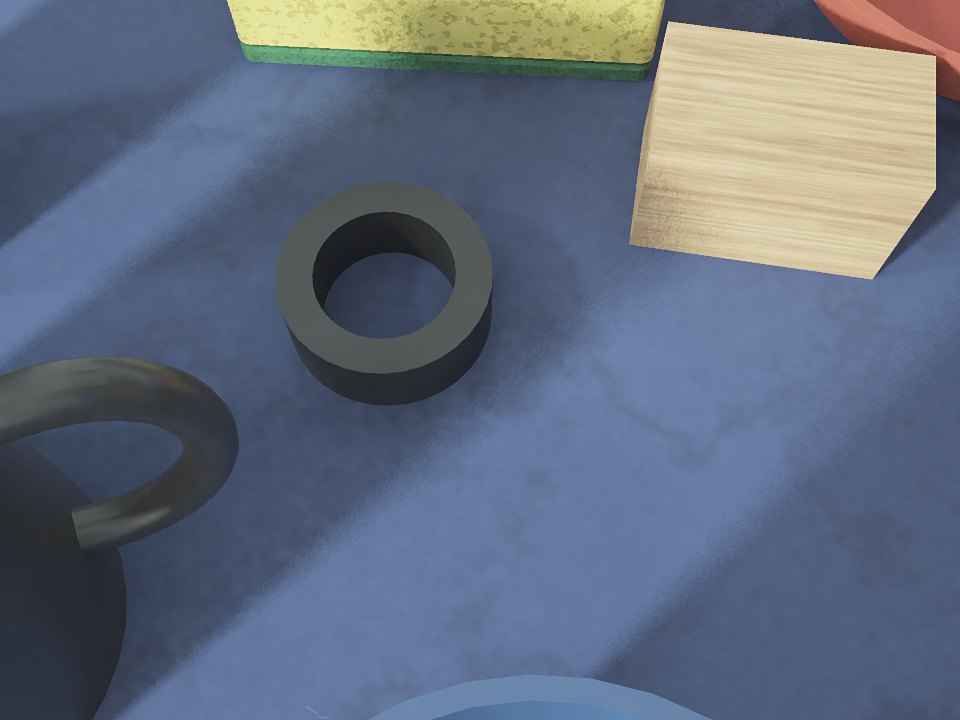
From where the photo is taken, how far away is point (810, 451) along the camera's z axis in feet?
0.804

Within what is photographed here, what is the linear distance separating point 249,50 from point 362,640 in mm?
155

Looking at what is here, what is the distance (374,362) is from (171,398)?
0.226 ft

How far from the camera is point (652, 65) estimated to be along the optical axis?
0.946 feet

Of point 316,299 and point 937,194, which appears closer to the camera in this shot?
point 316,299

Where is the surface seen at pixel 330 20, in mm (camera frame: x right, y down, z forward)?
(-37, -85, 271)

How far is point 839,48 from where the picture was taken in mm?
240

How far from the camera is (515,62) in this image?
282 millimetres

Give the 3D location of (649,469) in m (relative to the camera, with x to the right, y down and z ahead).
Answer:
(0.038, 0.025, 0.243)

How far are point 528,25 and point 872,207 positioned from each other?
0.094m

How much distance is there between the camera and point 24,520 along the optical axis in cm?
18.1

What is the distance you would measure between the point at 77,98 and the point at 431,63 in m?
0.093

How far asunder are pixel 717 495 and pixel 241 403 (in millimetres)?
110

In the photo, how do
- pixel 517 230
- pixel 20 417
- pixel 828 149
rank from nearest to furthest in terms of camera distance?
pixel 20 417, pixel 828 149, pixel 517 230

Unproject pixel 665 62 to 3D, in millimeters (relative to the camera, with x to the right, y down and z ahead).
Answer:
(41, -65, 239)

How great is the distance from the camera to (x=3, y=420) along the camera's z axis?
15.5 cm

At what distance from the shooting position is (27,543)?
0.181 m

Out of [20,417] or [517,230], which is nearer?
[20,417]

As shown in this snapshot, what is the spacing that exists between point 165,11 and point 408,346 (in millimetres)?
131

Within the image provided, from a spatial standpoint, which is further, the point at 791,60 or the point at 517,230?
the point at 517,230

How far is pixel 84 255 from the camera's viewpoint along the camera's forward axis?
266 mm

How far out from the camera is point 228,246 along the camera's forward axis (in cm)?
26.7

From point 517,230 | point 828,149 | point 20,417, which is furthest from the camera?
point 517,230
